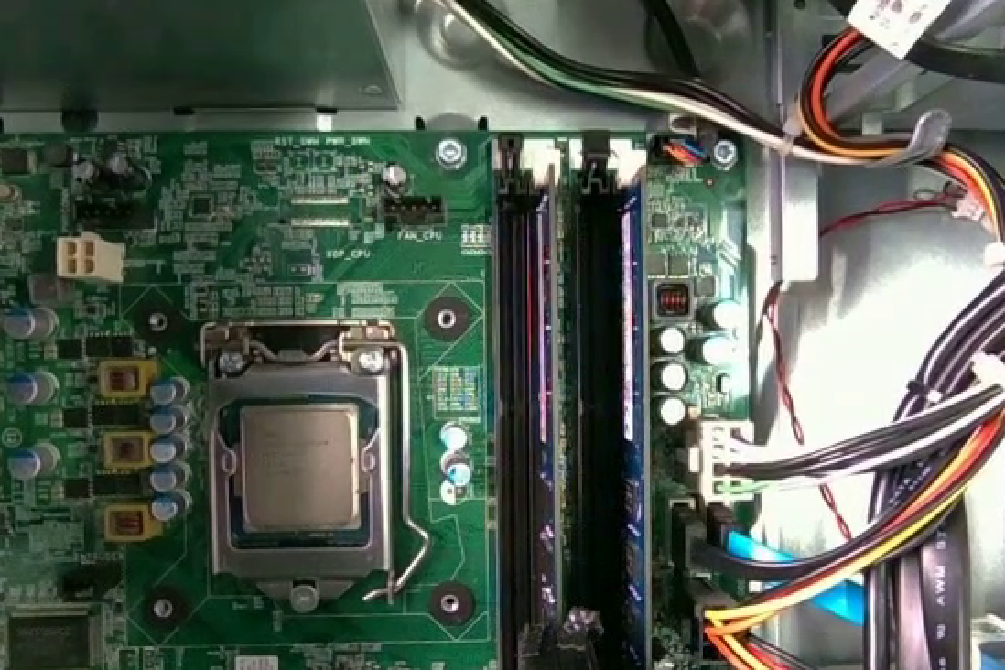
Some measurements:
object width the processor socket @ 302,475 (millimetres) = 30
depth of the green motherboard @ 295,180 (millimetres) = 190
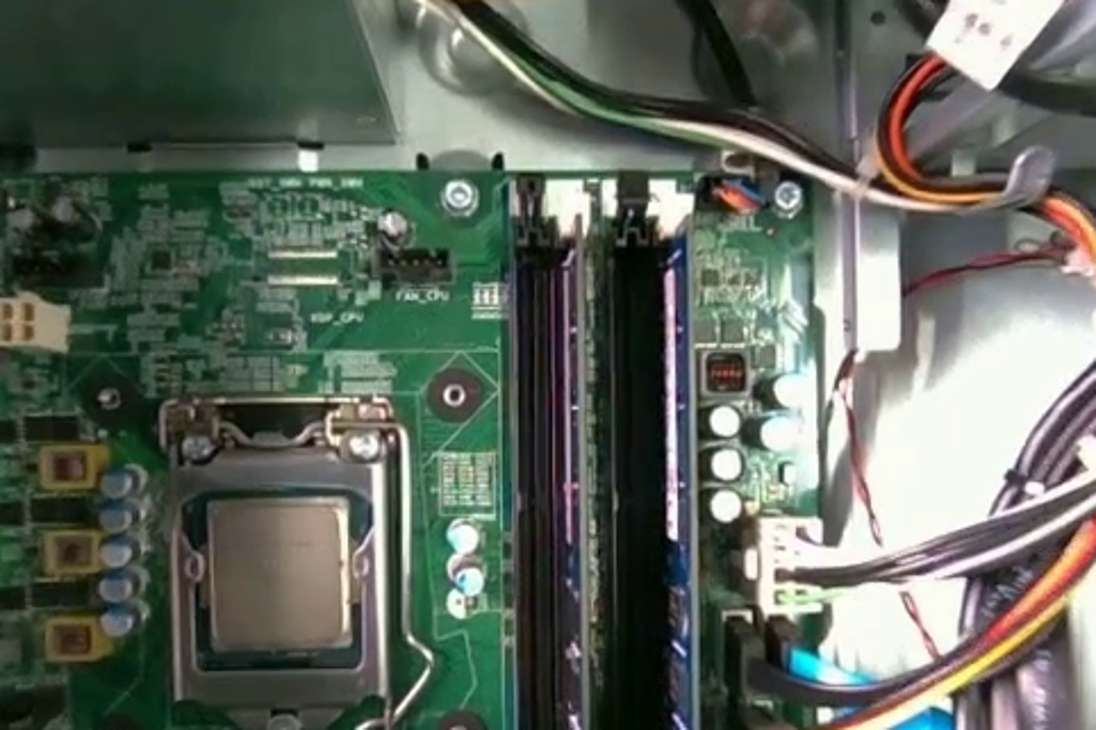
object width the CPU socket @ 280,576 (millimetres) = 50
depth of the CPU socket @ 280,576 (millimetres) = 192
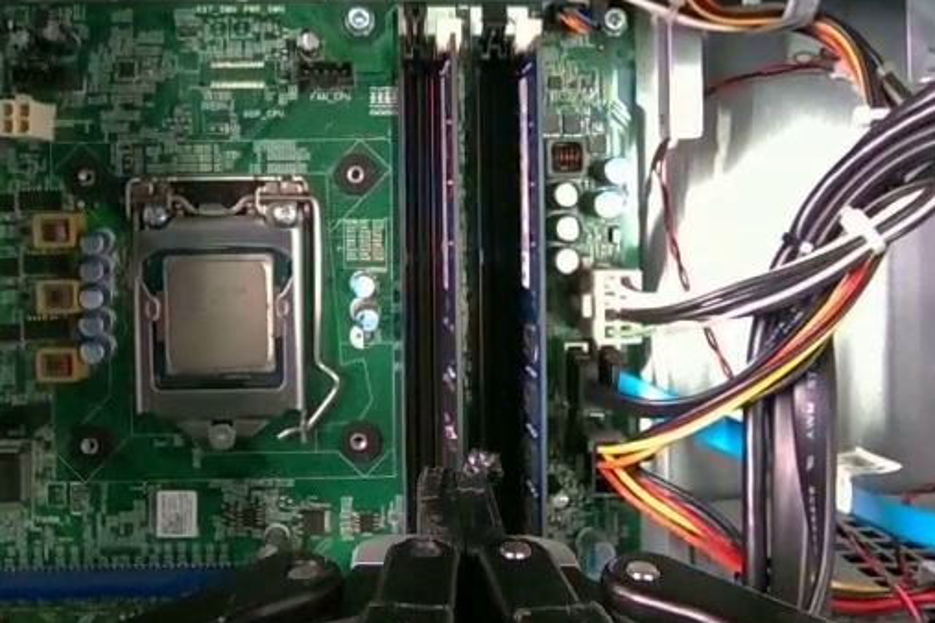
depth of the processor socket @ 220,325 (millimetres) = 199
